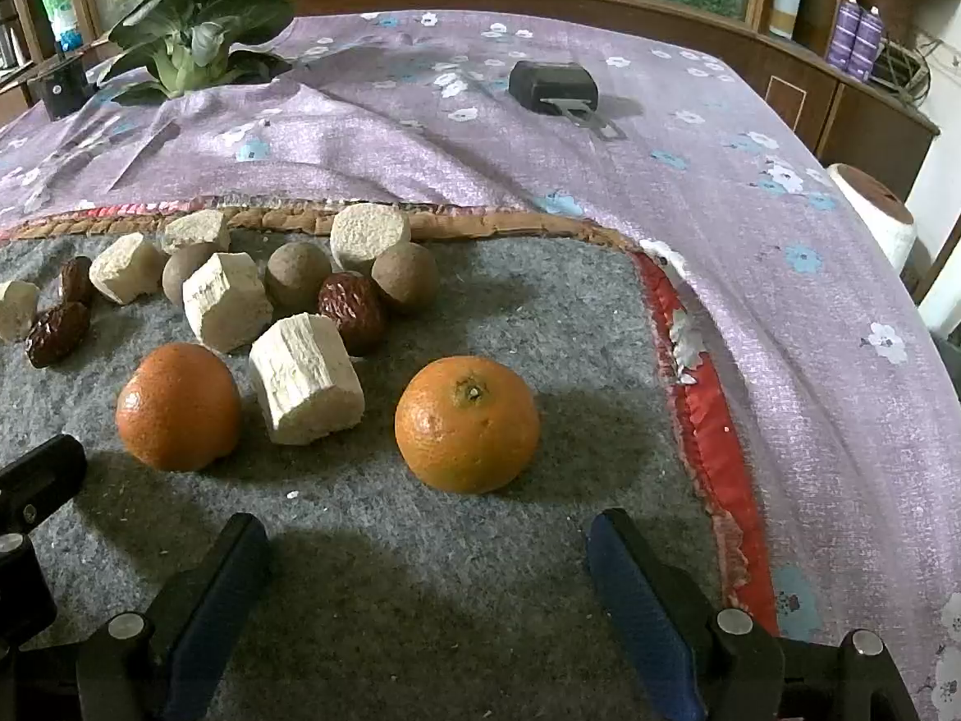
Input: For the orange near [467, 415] and the purple flowered cloth, whose distance to the camera is larger?
Output: purple flowered cloth
Input: I'd like to know the width of the orange near [467, 415]. (in cm)
Output: 3.3
Input: Using depth, how far is the orange near [467, 415] from the purple flowered cloth near [827, 334] (cm)?
Output: 16.8
